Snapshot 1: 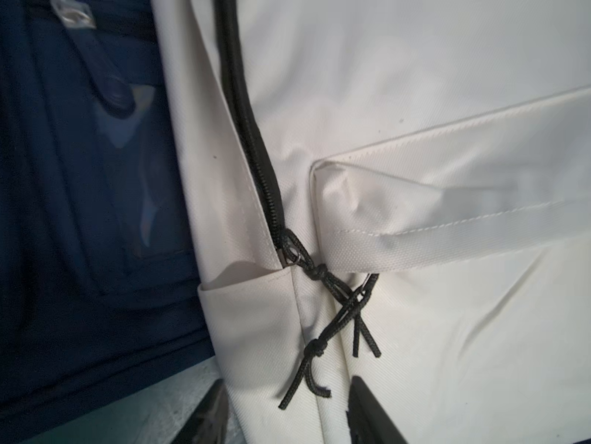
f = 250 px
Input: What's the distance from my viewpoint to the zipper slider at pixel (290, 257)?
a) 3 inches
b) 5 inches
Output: b
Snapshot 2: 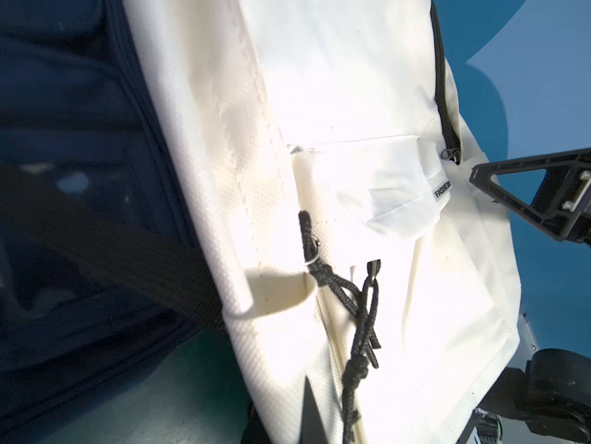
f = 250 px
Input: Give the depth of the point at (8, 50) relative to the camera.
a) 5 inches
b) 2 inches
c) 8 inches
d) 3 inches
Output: a
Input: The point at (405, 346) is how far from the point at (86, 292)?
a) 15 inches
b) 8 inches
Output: b
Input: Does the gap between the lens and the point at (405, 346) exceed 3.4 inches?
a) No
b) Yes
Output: b
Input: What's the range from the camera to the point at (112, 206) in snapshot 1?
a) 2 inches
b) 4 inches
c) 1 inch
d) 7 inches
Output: b
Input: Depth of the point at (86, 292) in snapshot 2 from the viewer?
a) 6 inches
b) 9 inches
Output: a
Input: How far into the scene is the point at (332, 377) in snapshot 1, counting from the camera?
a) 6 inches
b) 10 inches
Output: a
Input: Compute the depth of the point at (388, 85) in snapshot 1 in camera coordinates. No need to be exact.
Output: 5 inches
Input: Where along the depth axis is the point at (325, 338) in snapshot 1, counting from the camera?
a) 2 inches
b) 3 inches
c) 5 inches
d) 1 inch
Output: c
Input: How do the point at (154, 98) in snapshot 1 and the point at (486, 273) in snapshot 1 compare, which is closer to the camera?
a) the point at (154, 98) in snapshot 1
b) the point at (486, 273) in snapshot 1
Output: a
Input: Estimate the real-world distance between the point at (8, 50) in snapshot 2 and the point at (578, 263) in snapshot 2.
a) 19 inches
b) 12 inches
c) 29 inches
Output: c
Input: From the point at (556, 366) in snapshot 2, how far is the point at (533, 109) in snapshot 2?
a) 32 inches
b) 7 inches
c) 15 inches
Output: c
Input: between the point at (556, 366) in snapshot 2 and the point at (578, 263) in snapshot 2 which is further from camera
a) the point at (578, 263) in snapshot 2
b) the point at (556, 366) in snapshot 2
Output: a
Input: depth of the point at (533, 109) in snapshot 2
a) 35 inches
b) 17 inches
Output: b
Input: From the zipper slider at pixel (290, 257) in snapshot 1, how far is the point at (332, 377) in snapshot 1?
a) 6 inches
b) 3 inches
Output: b
